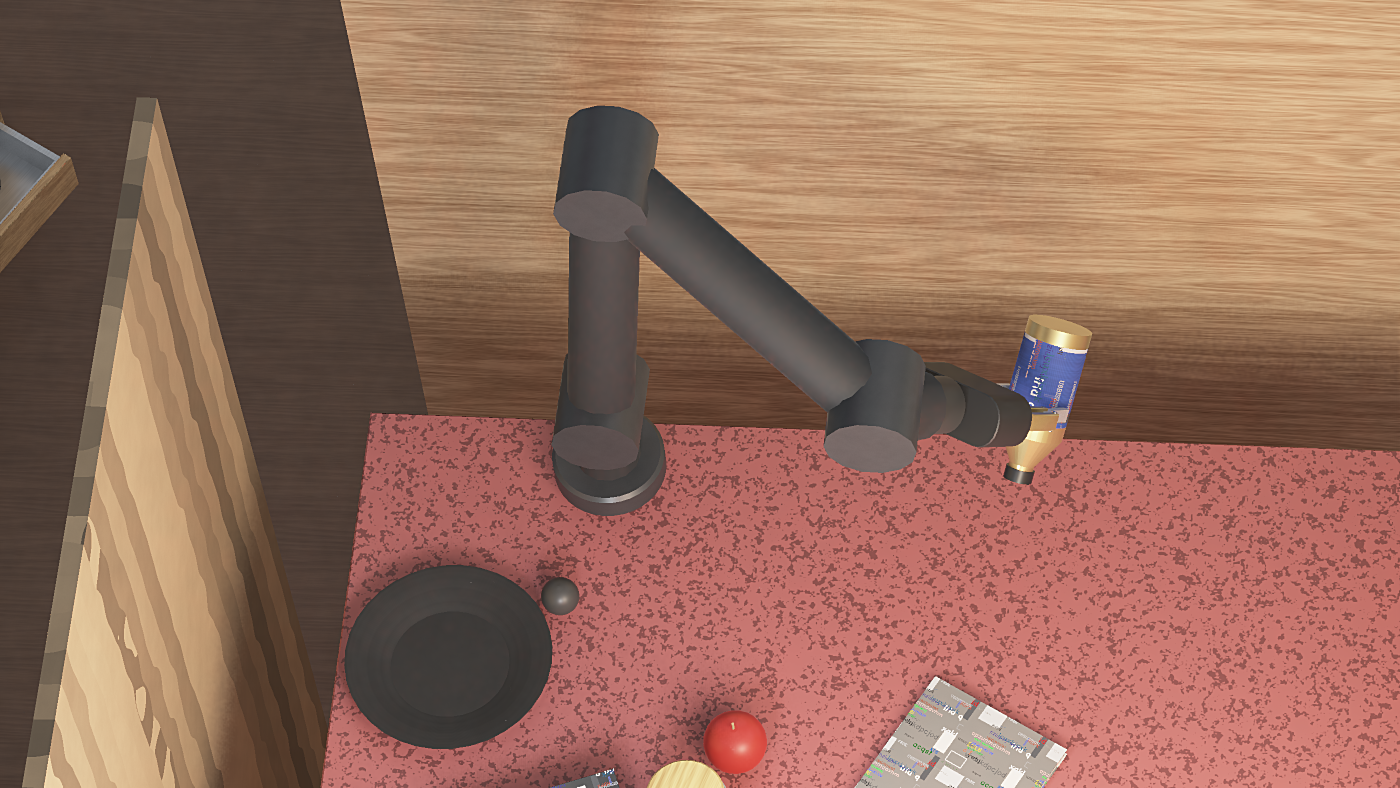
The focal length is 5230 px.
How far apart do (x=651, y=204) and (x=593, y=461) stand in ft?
1.567

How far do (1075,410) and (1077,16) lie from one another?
76.7 cm

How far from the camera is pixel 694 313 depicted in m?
5.792

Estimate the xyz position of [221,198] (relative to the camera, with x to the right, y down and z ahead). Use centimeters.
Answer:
(-61.7, -25.2, 674.6)

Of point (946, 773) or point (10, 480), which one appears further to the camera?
point (10, 480)

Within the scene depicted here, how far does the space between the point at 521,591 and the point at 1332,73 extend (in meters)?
0.985

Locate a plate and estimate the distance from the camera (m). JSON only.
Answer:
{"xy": [448, 657], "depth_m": 5.387}

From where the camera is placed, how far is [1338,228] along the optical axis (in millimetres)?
5539

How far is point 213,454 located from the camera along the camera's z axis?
5444 millimetres

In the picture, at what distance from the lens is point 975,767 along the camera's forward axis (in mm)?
5274

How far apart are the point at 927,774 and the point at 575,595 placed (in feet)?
1.359

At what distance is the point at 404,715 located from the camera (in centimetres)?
534.9

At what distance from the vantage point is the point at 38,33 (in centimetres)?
690.1

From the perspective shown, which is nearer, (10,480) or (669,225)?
(669,225)

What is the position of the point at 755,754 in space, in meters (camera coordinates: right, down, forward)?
(0.056, 0.363, 5.263)

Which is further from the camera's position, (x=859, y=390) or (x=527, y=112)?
(x=527, y=112)

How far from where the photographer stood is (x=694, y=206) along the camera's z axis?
5.012m

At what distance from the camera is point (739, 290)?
500.9 centimetres
